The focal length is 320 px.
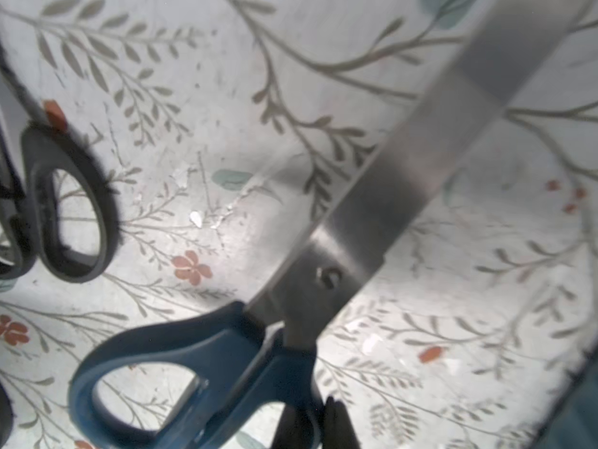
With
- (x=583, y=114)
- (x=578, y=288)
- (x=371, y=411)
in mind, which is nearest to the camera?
(x=583, y=114)

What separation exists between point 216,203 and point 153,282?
0.144 ft

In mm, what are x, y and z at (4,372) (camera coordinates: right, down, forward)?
(-141, 67, 162)

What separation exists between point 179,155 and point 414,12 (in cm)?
8.5

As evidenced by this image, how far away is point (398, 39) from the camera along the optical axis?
9.6cm

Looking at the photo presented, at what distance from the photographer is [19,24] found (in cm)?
10.6

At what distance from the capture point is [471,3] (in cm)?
9.1

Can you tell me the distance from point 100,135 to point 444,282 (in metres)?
0.134

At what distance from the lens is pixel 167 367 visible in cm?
15.0

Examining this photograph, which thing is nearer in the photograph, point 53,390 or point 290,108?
point 290,108

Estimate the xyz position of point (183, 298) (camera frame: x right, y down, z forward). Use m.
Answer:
(-0.048, 0.029, 0.137)

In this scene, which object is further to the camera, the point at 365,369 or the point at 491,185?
the point at 365,369

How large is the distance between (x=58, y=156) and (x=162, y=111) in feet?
0.129

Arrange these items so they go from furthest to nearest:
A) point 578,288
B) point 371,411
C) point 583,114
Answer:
point 371,411 > point 578,288 > point 583,114

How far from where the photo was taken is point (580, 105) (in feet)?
0.318

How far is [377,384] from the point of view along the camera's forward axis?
14.4cm

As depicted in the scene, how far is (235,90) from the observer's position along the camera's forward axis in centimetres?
10.6

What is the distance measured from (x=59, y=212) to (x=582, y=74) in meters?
0.183

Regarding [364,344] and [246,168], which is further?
[364,344]

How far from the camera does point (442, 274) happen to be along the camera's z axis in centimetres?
12.2

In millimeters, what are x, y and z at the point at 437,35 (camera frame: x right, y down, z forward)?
(41, -52, 95)

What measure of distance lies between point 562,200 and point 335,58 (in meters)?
0.090

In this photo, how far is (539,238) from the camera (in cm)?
11.3
